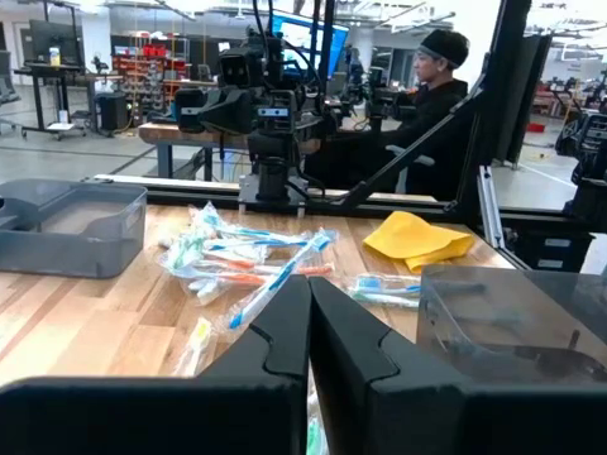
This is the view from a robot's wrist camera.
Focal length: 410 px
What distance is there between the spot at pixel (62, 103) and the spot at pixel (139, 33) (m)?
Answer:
1.23 metres
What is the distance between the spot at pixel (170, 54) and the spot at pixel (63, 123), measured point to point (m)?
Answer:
1.57 metres
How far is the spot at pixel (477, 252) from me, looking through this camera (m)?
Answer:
0.66 metres
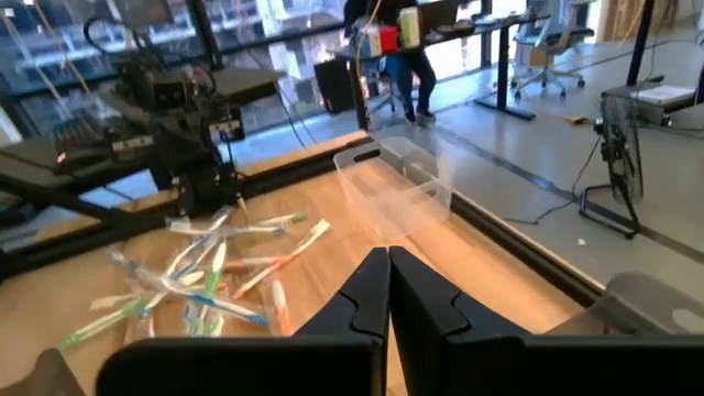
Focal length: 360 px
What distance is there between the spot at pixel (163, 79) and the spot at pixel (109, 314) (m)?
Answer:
0.33 metres
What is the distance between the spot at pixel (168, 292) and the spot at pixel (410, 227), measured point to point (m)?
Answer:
0.35 metres
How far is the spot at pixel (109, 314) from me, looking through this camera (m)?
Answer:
0.48 metres
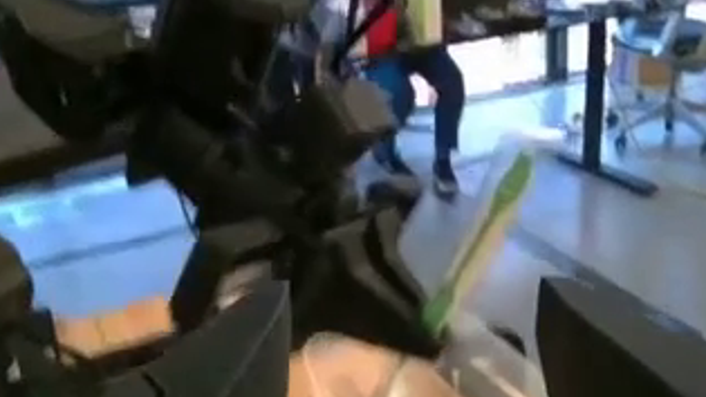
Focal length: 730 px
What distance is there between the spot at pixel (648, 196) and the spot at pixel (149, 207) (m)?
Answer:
2.22 metres
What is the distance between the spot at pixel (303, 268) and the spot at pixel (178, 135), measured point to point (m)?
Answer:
0.10 metres
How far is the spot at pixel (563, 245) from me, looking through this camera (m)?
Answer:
2.75 metres
